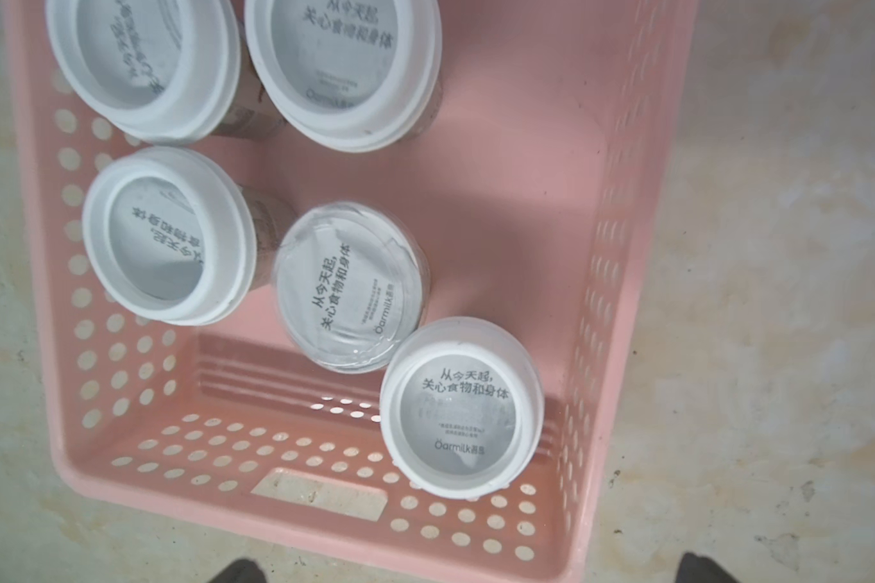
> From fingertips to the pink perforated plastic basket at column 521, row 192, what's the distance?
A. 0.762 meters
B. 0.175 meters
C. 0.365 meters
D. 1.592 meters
B
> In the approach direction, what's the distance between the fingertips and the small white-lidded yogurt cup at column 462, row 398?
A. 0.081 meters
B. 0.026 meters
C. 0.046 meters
A
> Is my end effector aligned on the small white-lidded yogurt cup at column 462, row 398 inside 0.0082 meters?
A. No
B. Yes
A
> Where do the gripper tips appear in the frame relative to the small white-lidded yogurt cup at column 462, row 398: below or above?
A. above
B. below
B
